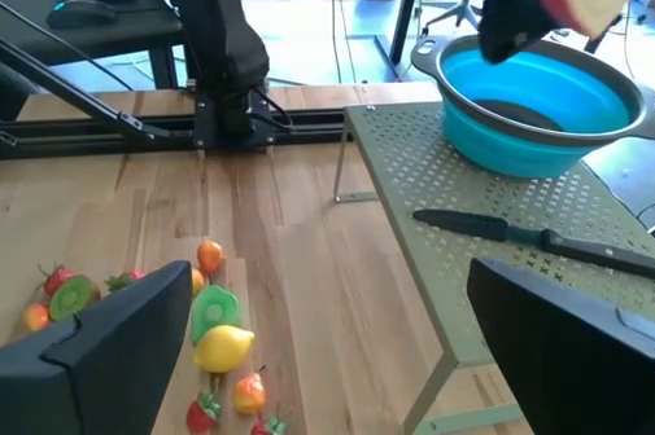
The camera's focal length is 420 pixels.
Prompt: Which way would a fan aimed from the lemon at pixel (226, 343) at the kiwi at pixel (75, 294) push the air, left or right as seen by the camera?
Response: left

Prompt: Starting above the lemon, does the gripper need to move right in the image to reach the kiwi?
Response: no

